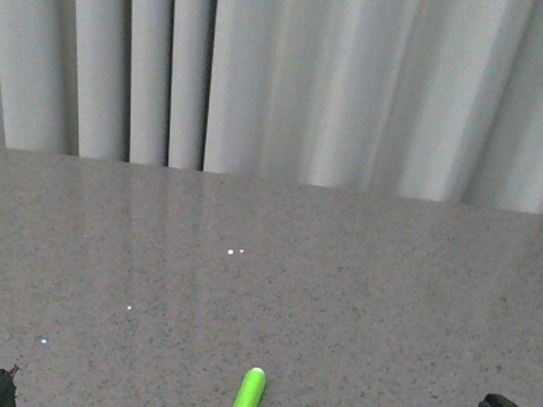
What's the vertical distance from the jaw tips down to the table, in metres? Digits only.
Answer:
0.210
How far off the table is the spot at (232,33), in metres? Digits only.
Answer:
0.170
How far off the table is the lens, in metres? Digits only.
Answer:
0.283
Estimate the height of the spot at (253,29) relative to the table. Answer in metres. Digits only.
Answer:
0.174
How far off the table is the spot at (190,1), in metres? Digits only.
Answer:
0.200
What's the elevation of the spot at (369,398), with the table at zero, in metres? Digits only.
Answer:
0.000
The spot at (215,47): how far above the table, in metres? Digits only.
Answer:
0.152
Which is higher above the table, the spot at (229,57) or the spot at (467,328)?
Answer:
spot at (229,57)
